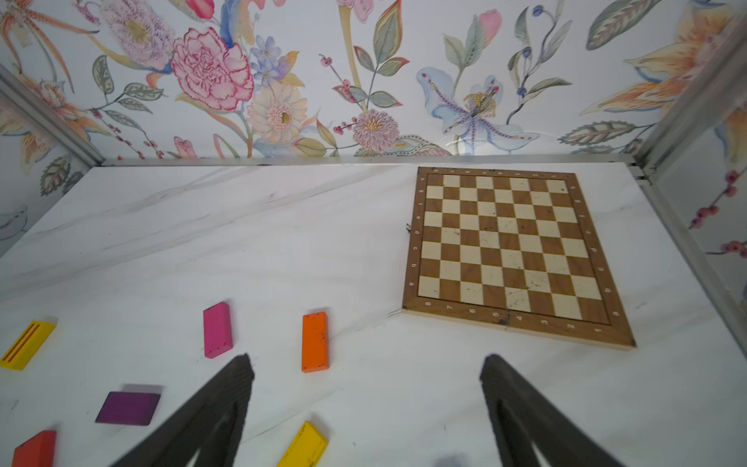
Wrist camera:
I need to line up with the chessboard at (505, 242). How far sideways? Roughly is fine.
Right: 190mm
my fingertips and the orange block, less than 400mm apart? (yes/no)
Yes
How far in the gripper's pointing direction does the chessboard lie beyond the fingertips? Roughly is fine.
Approximately 247mm
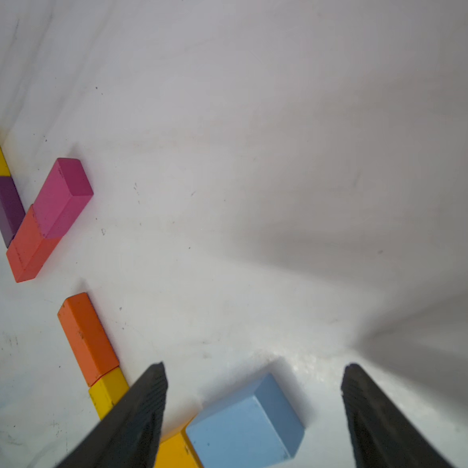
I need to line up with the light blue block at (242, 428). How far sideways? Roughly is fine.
Left: 5mm
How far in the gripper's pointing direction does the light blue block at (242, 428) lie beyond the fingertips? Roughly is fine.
Approximately 9mm
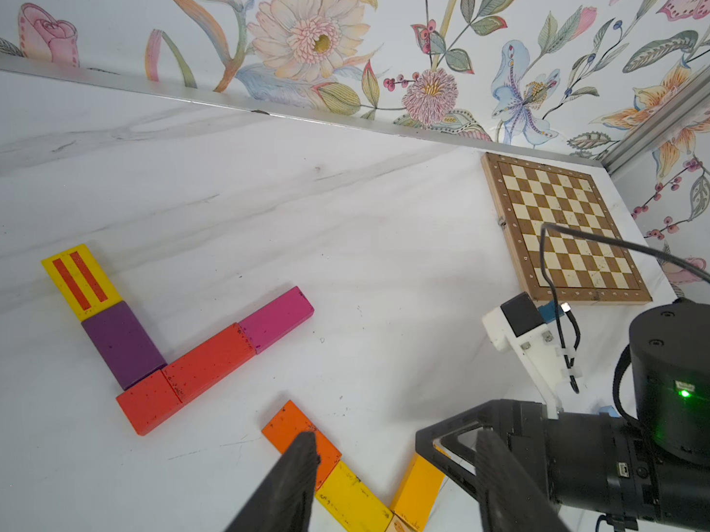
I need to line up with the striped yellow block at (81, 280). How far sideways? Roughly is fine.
Left: 244mm
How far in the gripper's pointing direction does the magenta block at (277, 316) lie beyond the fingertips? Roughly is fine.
Approximately 179mm
